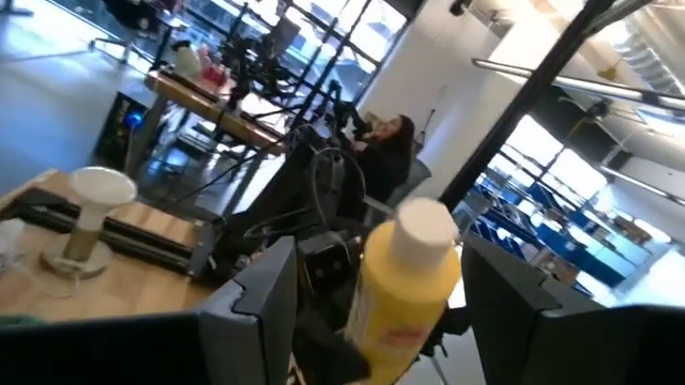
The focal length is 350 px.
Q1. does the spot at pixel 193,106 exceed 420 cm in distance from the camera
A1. No.

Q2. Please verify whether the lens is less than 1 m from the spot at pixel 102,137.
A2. No.

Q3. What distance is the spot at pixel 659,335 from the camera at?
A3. Somewhere near 0.039 m.

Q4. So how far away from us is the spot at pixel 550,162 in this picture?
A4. The spot at pixel 550,162 sits about 4.745 m away.

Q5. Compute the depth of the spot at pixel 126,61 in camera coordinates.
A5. About 4.034 m.

